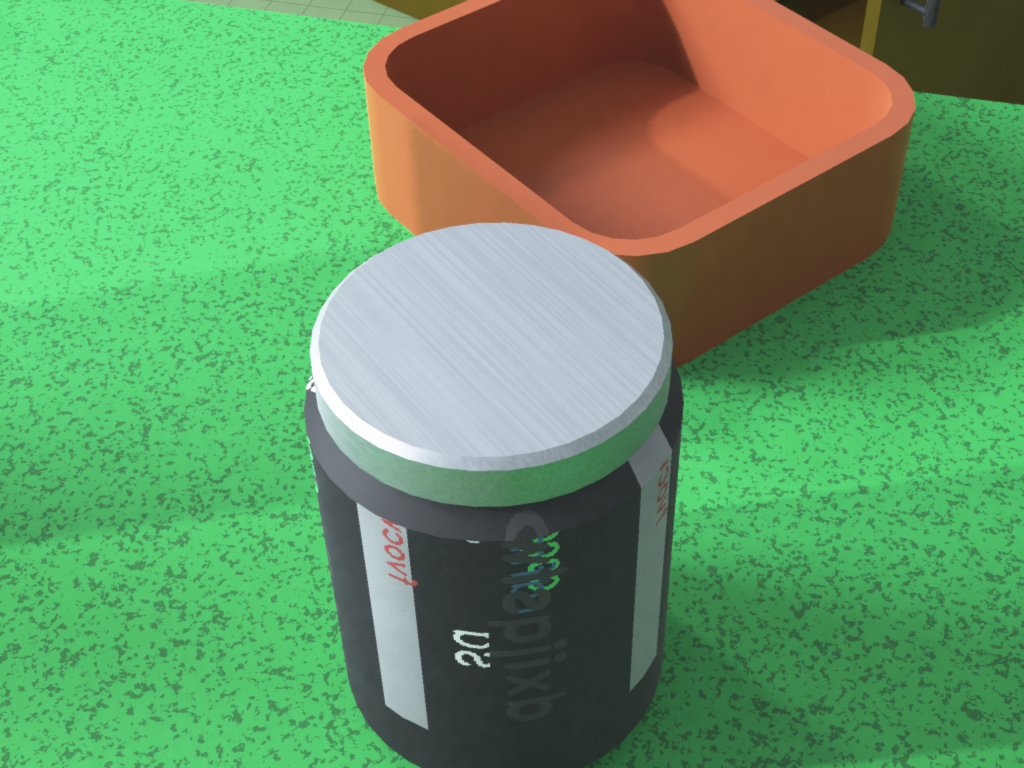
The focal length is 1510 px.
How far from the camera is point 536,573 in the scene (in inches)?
12.74

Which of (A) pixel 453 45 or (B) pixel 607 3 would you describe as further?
(B) pixel 607 3

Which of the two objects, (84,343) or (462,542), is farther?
(84,343)

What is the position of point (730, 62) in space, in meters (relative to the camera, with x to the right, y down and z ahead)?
(0.085, -0.125, 0.587)

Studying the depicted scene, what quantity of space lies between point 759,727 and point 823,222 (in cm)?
18.2

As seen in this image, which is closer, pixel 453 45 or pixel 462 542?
pixel 462 542

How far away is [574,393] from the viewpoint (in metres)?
0.317

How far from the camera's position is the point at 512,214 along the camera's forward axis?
484 mm

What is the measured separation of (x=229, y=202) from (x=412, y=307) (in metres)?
0.250

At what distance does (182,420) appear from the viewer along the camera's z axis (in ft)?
1.595

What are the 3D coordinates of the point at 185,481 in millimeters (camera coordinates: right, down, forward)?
(-101, 30, 467)

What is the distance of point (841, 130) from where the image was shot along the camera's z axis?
0.553 metres

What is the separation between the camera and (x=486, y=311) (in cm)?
33.6

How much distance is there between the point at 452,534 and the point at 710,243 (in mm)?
186

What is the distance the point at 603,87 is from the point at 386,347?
12.26 inches

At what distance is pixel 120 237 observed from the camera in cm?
55.4

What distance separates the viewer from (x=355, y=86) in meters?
0.621

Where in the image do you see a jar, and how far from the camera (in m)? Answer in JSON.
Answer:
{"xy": [497, 493], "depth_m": 0.309}
